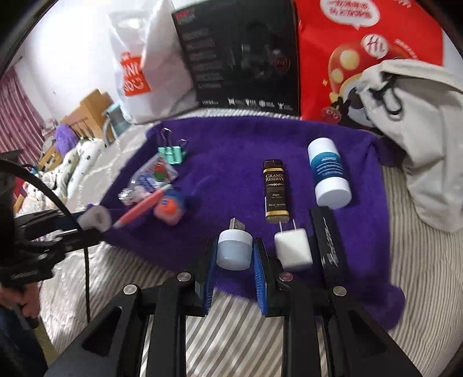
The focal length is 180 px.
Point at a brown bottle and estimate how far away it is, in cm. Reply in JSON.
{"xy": [275, 191], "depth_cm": 18.0}
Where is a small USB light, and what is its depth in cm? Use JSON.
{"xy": [233, 251], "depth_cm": 10.6}
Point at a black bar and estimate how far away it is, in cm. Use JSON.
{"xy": [328, 241], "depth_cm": 13.8}
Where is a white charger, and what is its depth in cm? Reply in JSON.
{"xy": [294, 251], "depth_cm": 12.7}
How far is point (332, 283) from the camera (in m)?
0.117
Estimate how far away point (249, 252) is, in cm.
11.0
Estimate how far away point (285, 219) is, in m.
0.164
